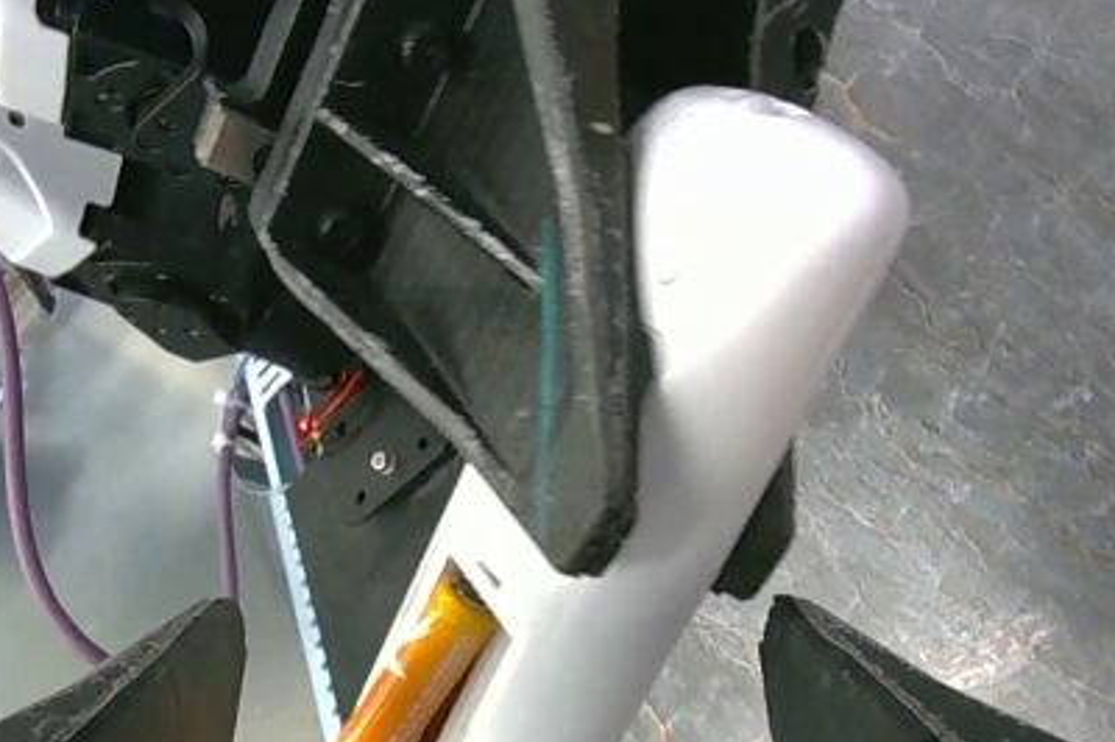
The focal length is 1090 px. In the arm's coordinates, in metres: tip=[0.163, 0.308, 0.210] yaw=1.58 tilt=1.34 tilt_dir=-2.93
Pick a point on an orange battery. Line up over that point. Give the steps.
Orange battery: pixel (408, 701)
Spot straight below the gripper: (497, 617)
Offset right in the picture ≈ -0.020 m
Offset up in the picture ≈ -0.009 m
Picture right, in the arm's axes = (cos(yaw), sin(yaw)) = (cos(1.58), sin(1.58)) = (-0.009, 1.000)
Picture up, in the arm's axes = (-sin(yaw), cos(yaw)) = (-1.000, -0.009)
Move = offset right × picture right + offset up × picture up = -0.020 × (-0.009, 1.000) + (-0.009) × (-1.000, -0.009) = (0.009, -0.020) m
Target = tip + move = (0.163, 0.308) + (0.009, -0.020) = (0.172, 0.288) m
Length of the move = √(0.009² + (-0.020)²) = 0.022 m
Already lined up (within 0.02 m)? 0.022 ≥ 0.02, so no
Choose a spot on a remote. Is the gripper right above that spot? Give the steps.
Remote: pixel (717, 369)
Spot straight below the gripper: (497, 617)
Offset right in the picture ≈ 0.041 m
Offset up in the picture ≈ 0.021 m
Picture right, in the arm's axes = (cos(yaw), sin(yaw)) = (cos(1.58), sin(1.58)) = (-0.009, 1.000)
Picture up, in the arm's axes = (-sin(yaw), cos(yaw)) = (-1.000, -0.009)
Move = offset right × picture right + offset up × picture up = 0.041 × (-0.009, 1.000) + 0.021 × (-1.000, -0.009) = (-0.021, 0.041) m
Target = tip + move = (0.163, 0.308) + (-0.021, 0.041) = (0.142, 0.349) m
Length of the move = √((-0.021)² + 0.041²) = 0.046 m
Lined up (within 0.02 m)? 0.046 ≥ 0.02, so no
